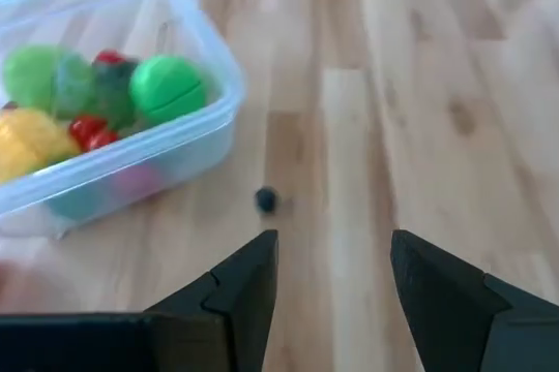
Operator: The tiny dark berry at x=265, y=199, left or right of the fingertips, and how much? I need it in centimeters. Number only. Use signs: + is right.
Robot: -3.9
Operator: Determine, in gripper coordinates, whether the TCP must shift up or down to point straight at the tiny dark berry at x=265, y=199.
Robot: down
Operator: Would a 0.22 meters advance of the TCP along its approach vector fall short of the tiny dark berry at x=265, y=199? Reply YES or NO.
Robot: NO
